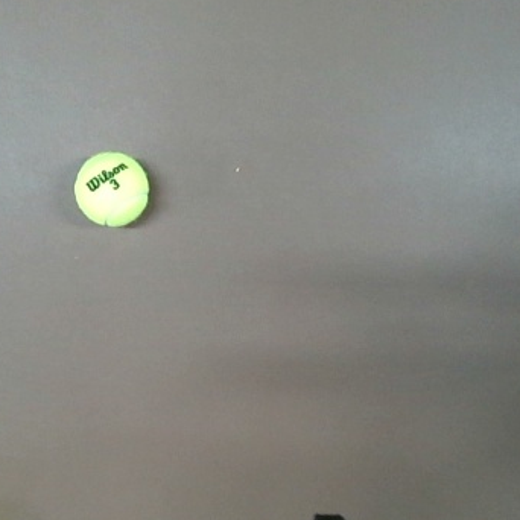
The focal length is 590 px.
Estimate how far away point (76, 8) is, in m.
0.555
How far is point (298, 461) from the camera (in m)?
0.641
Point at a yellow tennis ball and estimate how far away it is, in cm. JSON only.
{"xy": [113, 180], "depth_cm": 52.8}
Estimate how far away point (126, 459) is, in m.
0.644
